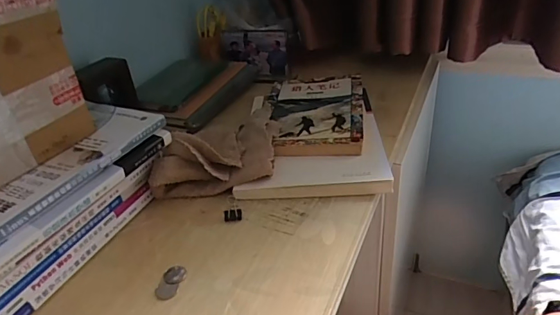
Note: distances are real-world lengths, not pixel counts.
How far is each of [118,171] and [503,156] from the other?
86.1 cm

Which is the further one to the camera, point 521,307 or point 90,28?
point 90,28

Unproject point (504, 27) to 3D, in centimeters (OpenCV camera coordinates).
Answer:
(41.1, -23.7, 75.9)

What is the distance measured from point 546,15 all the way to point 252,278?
740mm

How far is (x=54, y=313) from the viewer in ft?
1.231

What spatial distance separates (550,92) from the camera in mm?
861

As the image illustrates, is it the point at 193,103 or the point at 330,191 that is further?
the point at 193,103

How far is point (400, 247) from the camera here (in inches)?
49.15

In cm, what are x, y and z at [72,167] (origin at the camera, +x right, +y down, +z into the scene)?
(-19.8, 0.9, 39.4)

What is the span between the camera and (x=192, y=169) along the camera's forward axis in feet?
1.620

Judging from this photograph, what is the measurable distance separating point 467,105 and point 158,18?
0.873m

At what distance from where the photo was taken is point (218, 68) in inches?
29.56

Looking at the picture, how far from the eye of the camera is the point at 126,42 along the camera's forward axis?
1365mm

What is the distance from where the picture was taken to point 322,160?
0.524 m

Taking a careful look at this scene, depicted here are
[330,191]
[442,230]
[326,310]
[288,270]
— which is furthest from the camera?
[442,230]

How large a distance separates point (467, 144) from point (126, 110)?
29.54 inches

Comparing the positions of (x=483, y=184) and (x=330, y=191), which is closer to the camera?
(x=330, y=191)

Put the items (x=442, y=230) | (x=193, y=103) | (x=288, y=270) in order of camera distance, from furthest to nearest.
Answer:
(x=442, y=230) → (x=193, y=103) → (x=288, y=270)

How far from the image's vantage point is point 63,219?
36.8 cm

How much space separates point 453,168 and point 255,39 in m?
0.575

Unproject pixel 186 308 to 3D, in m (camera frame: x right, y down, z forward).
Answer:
(-0.083, 0.134, 0.369)

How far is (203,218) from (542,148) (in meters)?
0.812

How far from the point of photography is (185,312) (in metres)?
0.366
